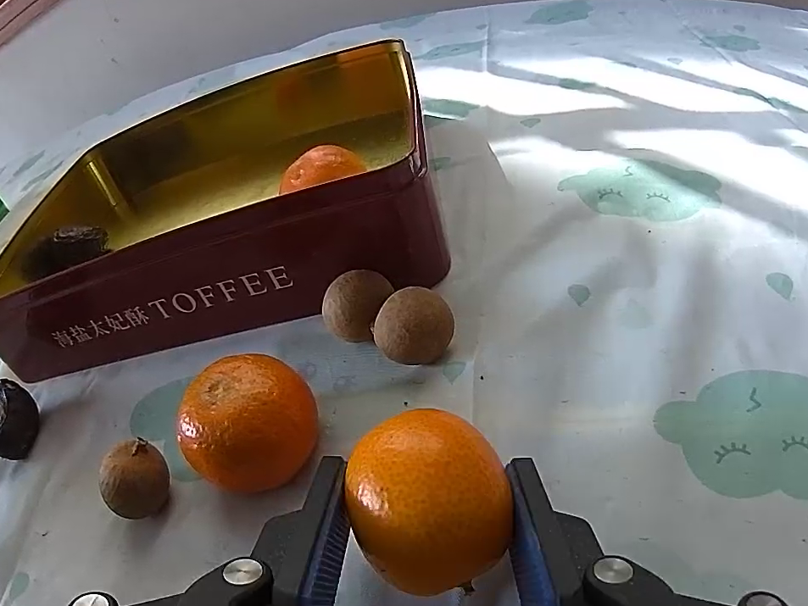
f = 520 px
Measured in real life, the narrower of the round brown fruit @ <412, 327> and the orange @ <426, 488> is the round brown fruit.
To get to the spot where the round brown fruit @ <412, 327> is, the small glossy dark fruit @ <7, 427> should go, by the camera's axes, 176 mm to the right, 41 mm up and 16 mm back.
the on-screen vertical direction for getting the mandarin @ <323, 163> to the orange @ <426, 488> is down
The orange @ <426, 488>, as compared with the small glossy dark fruit @ <7, 427>, is found further to the right in the image.
In this picture, the small glossy dark fruit @ <7, 427> is positioned, with respect to the mandarin, to the left.
